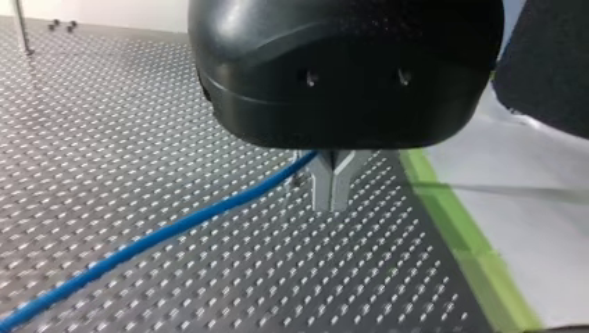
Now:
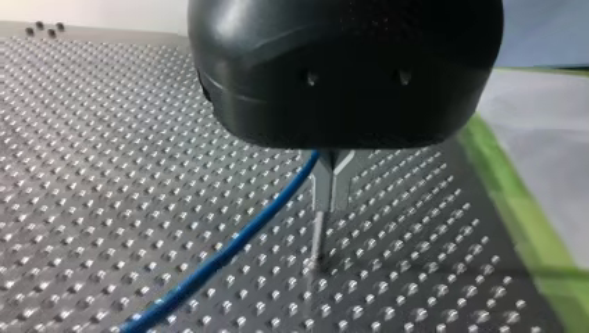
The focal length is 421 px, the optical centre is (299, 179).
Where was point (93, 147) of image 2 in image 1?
[136, 113]
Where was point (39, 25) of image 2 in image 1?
[56, 22]
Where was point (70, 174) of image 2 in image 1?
[127, 129]
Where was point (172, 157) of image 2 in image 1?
[191, 121]
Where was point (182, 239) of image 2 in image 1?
[212, 165]
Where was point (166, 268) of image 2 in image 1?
[206, 179]
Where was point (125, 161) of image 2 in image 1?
[161, 122]
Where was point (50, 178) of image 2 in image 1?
[115, 131]
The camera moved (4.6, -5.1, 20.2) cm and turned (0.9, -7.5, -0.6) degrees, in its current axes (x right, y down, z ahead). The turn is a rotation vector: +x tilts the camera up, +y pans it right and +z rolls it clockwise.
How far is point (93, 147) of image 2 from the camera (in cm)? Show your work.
Match in image 1: (136, 113)
Lens distortion: small
Corrected for the turn = (136, 113) rotated by (-0.9, 7.5, 0.6) degrees = (198, 121)
Parallax in x = 198 - 93 = 105 px
Pixels from centre = 198 - 299 = -101 px
Depth = (focal length · move right - pixels from centre · move ahead) / parallax = (421 · 4.6 - (-101) · 20.2) / 105 = (1936.6 - (-2040.2)) / 105 = 3976.8 / 105 = 37.9 cm
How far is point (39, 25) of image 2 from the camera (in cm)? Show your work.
Match in image 1: (56, 22)
Lens distortion: small
Corrected for the turn = (56, 22) rotated by (-0.9, 7.5, 0.6) degrees = (127, 37)
Parallax in x = 127 - 39 = 88 px
Pixels from centre = 127 - 299 = -172 px
Depth = (focal length · move right - pixels from centre · move ahead) / parallax = (421 · 4.6 - (-172) · 20.2) / 88 = (1936.6 - (-3474.4)) / 88 = 5411 / 88 = 61.5 cm
